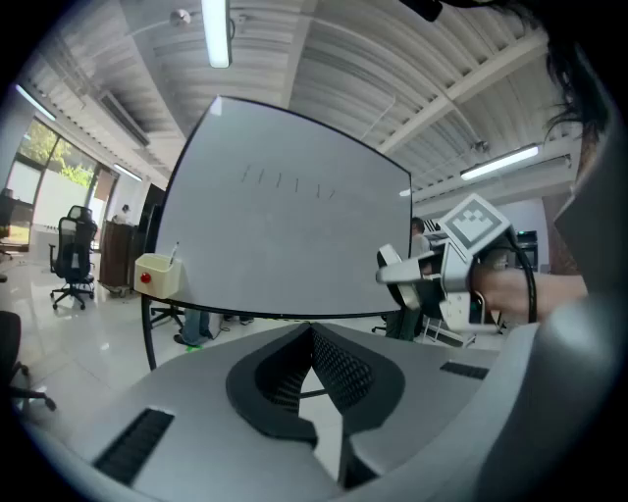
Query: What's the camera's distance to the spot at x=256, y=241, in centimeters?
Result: Around 49.5 cm.
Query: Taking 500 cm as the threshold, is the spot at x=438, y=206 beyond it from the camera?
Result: No
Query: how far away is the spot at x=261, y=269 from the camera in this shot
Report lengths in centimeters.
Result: About 49.8 cm from the camera.
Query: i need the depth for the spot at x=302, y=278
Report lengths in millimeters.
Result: About 552 mm.
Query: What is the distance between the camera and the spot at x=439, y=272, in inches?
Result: The camera is 5.7 in from the spot at x=439, y=272.
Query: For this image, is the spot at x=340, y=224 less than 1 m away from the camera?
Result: Yes
